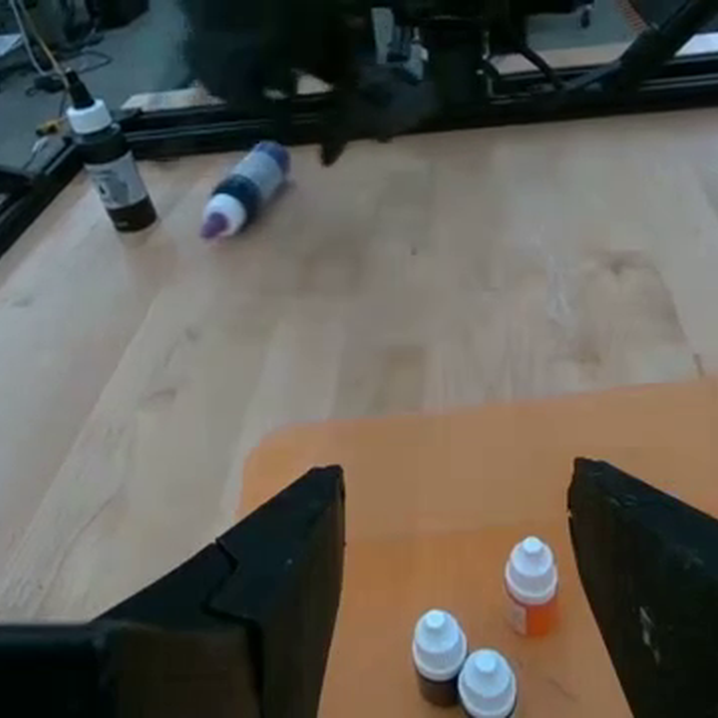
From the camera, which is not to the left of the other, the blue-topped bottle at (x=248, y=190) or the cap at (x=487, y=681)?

the cap

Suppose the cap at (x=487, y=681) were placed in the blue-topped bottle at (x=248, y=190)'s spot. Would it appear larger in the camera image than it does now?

no

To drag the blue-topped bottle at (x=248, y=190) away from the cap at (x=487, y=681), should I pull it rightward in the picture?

no

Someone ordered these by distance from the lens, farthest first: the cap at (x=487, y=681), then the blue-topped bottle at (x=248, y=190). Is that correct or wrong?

wrong

